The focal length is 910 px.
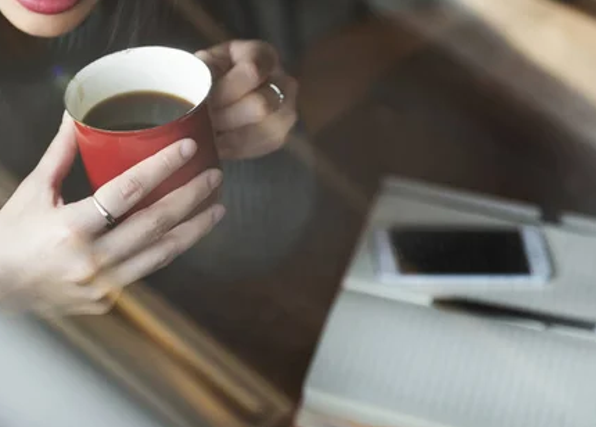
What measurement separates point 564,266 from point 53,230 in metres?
0.41

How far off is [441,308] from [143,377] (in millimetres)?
239

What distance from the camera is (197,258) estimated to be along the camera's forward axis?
1.95 feet

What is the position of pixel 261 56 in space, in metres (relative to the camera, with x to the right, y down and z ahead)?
(-0.02, -0.11, 0.61)

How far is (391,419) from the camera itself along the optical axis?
62 centimetres

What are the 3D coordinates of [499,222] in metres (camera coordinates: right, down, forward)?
(0.16, 0.01, 0.74)

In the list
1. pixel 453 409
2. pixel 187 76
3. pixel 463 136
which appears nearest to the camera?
pixel 187 76

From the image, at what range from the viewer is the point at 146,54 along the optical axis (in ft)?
1.60

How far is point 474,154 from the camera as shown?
858mm

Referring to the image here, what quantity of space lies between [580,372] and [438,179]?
0.25 m

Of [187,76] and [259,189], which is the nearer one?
[187,76]

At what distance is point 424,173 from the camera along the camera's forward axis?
0.84 meters

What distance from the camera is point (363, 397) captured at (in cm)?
63

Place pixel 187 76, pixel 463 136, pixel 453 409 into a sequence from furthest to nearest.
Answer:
pixel 463 136
pixel 453 409
pixel 187 76

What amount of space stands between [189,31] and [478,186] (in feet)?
1.17

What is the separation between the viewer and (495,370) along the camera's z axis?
0.65m

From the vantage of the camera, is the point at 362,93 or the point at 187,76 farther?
the point at 362,93

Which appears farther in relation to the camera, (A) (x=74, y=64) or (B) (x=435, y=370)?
(B) (x=435, y=370)

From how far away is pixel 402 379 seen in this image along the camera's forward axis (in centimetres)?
64

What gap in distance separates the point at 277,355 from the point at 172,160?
10.1 inches

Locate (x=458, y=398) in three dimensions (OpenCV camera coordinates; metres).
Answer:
(0.11, 0.13, 0.63)

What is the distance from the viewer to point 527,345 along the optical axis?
66cm

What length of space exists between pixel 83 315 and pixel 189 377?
10 cm
